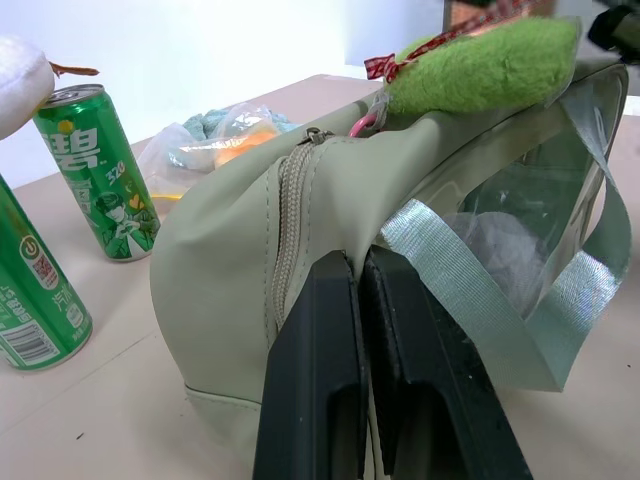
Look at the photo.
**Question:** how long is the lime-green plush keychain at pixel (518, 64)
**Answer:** Approximately 0.051 meters

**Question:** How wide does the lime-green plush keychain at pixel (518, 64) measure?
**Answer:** Approximately 0.020 meters

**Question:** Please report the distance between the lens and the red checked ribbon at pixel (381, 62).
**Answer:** Approximately 0.142 meters

